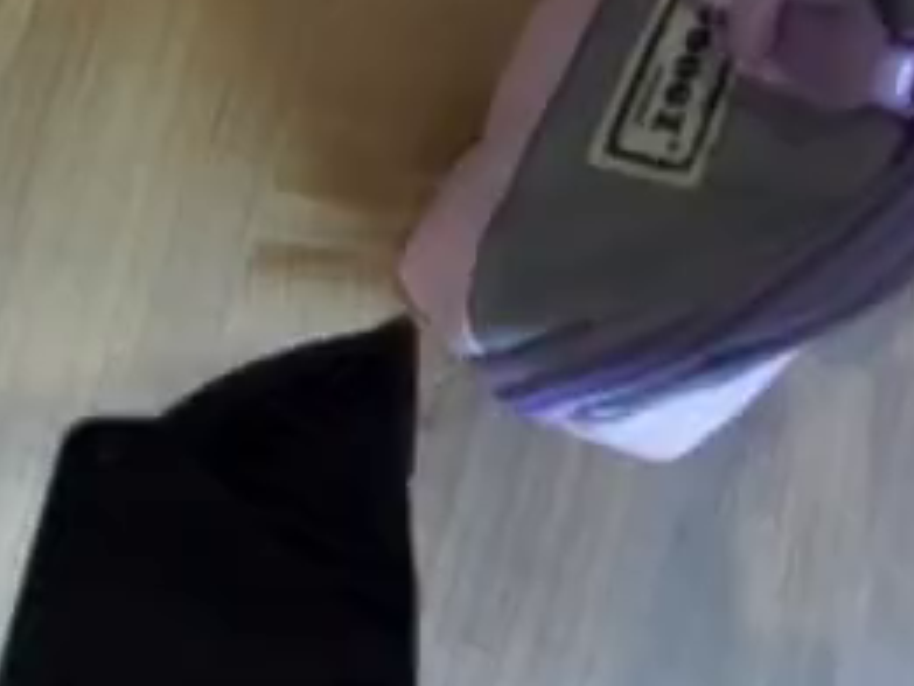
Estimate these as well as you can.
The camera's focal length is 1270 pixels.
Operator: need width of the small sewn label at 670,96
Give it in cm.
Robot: My estimate is 1.7cm.
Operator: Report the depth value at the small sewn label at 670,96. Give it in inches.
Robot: Maybe 8.1in.
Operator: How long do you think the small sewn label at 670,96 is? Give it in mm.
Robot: It's about 29mm long.
